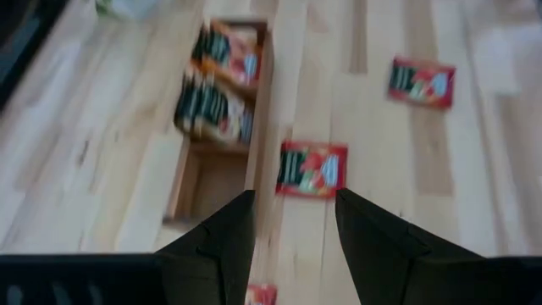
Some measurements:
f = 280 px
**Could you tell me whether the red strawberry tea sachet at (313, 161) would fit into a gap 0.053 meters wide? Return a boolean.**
False

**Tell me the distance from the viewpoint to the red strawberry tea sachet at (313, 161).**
Roughly 30.7 centimeters from the viewpoint.

